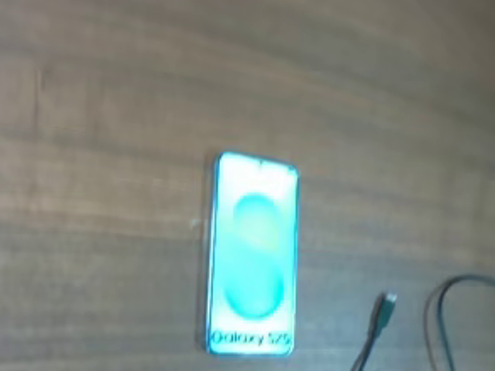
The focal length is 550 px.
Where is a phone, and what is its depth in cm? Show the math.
Position in the image: (254, 196)
Opposite edges: (249, 355), (255, 158)
Size in the image = sqrt((255 - 249)^2 + (355 - 158)^2) = 197 px
True size: about 14.5 cm
Distance = focal length * true size / size in the image = 550 * 14.5 / 197 = 40.5 cm
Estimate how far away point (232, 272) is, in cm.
39.2
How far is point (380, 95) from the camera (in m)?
0.503
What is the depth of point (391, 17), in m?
0.520
